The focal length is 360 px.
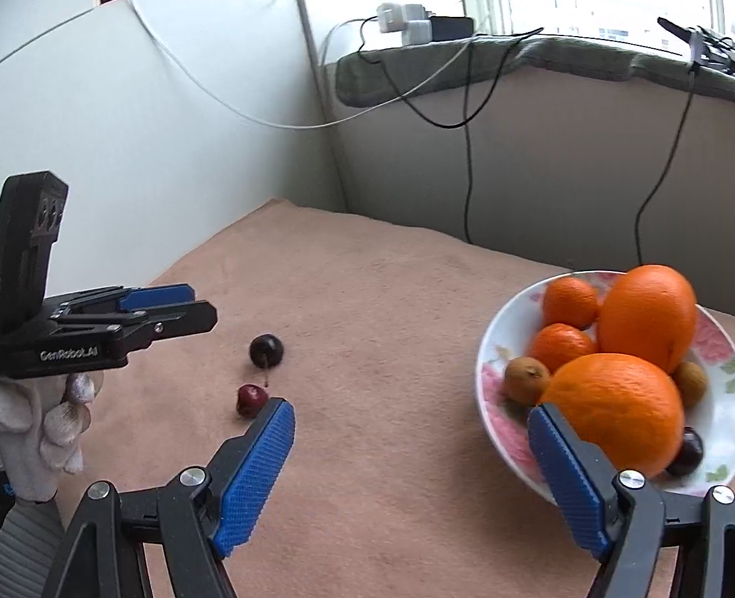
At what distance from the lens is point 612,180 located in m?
0.31

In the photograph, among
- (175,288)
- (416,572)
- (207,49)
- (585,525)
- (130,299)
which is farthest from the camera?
(207,49)

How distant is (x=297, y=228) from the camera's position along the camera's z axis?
446 mm

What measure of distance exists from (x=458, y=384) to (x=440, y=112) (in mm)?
358

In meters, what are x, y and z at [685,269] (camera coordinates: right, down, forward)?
(0.370, -0.039, 0.294)

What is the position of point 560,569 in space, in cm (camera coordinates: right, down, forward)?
(8.8, 13.1, 11.6)

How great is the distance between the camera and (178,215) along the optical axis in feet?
1.42

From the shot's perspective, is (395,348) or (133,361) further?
(133,361)

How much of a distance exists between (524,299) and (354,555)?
7.44 inches

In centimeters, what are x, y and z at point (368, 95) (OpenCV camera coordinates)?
(-0.6, -30.0, 47.0)

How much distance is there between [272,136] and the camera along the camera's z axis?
1.659 feet

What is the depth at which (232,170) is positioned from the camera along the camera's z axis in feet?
1.56

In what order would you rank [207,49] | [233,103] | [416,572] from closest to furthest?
[416,572] → [207,49] → [233,103]

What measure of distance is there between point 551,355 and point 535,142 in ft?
0.96

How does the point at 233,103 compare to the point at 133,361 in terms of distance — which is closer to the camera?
the point at 133,361

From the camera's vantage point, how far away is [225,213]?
1.607ft

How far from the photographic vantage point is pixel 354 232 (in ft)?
1.32

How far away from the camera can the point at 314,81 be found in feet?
1.70

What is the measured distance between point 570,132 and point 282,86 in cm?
42.2

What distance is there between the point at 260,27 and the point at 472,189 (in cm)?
40.8

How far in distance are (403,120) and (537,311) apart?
0.36m

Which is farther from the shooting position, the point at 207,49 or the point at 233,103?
the point at 233,103

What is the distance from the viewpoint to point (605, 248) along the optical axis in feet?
1.18
